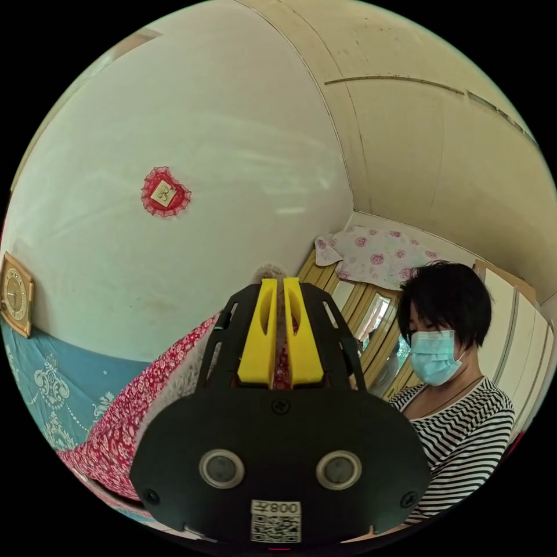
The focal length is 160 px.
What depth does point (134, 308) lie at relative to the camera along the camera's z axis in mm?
857

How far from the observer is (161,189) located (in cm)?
72.8

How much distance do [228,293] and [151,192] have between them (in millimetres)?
995

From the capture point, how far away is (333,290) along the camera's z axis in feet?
5.592

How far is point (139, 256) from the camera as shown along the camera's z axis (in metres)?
0.785

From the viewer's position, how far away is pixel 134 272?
791 mm

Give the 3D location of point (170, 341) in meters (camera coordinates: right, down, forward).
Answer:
(-0.931, 0.496, 1.155)

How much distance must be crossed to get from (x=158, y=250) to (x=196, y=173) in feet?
1.823

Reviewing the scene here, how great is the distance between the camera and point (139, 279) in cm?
82.7

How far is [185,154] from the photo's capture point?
2.367 ft

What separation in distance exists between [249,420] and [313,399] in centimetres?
2.4

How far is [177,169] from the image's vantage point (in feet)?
2.420

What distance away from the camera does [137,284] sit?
82.3cm

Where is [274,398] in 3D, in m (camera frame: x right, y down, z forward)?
(-0.002, 0.041, 0.050)

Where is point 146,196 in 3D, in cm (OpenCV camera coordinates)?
(-78.4, -51.3, 68.5)
